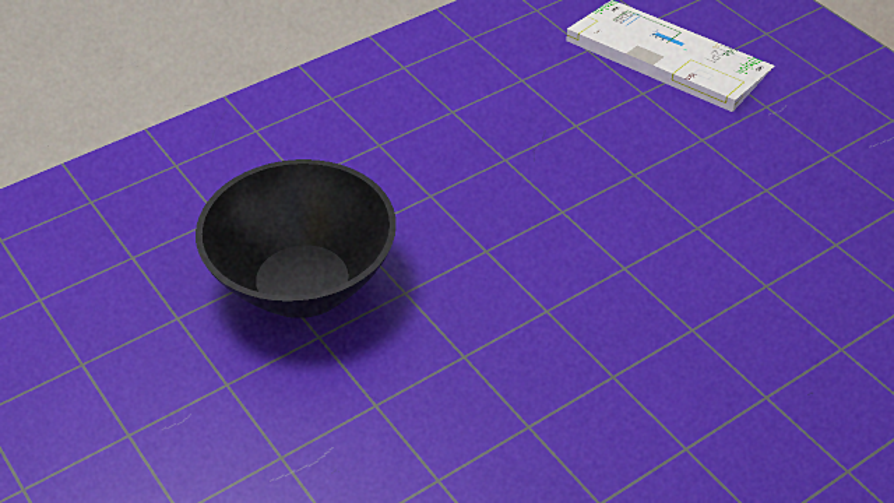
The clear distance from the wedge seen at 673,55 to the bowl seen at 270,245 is 19.7 centimeters.
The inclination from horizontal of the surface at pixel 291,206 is 57°.
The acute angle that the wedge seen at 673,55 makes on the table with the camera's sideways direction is 36°.
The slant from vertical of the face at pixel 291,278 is 90°.
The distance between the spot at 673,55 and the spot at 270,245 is 27.0 centimeters.
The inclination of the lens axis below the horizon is 46°.
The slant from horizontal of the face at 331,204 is 58°.
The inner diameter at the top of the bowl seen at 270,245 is 8.8 centimeters.
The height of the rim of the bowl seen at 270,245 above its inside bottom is 3.6 centimeters.
